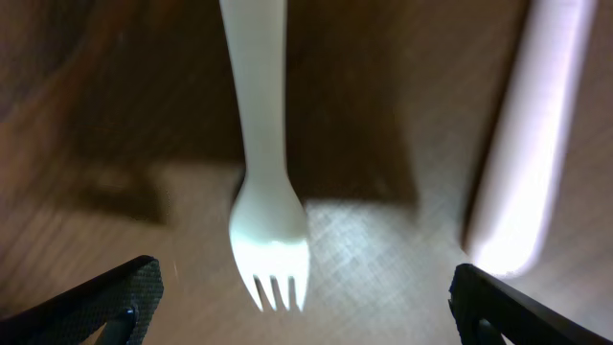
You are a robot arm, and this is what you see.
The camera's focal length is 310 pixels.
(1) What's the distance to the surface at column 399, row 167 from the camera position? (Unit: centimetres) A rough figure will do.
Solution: Roughly 10cm.
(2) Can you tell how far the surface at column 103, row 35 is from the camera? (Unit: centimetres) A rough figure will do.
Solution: Looks like 9cm.
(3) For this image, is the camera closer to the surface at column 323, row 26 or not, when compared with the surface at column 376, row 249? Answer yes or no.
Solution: Yes.
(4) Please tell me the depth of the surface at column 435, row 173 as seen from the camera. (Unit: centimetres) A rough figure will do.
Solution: Roughly 10cm.
